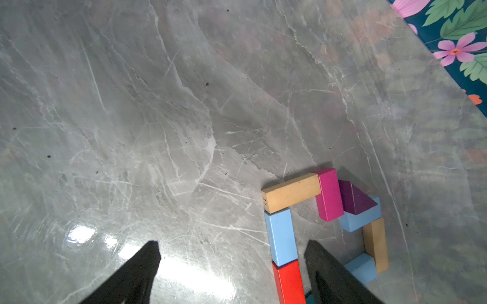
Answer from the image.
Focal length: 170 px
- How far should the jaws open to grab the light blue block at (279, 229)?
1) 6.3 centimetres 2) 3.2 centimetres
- 2
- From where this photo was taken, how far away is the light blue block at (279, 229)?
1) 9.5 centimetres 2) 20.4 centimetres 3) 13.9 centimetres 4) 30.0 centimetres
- 2
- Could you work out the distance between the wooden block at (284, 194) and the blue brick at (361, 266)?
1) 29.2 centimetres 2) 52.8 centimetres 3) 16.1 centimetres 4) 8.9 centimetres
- 3
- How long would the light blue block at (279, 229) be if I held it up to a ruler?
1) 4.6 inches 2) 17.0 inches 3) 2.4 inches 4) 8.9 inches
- 3
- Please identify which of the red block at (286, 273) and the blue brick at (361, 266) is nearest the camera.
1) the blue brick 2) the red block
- 2
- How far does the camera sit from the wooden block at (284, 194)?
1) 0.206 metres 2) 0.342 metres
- 1
